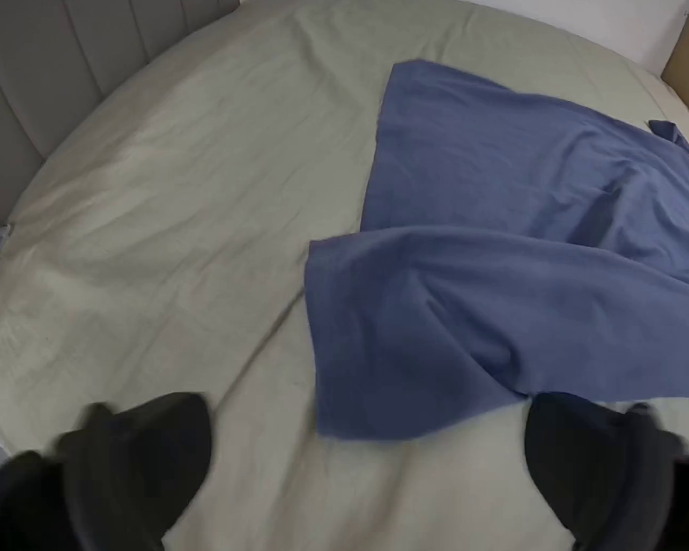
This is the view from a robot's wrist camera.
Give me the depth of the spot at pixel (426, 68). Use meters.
About 0.327 meters
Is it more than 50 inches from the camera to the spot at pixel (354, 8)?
No
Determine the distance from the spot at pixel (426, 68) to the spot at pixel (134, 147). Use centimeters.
About 37.5 centimeters
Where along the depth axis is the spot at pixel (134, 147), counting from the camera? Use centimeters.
About 28.3 centimeters
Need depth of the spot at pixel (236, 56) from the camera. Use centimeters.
About 38.5 centimeters
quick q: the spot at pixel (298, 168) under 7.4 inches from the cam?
No
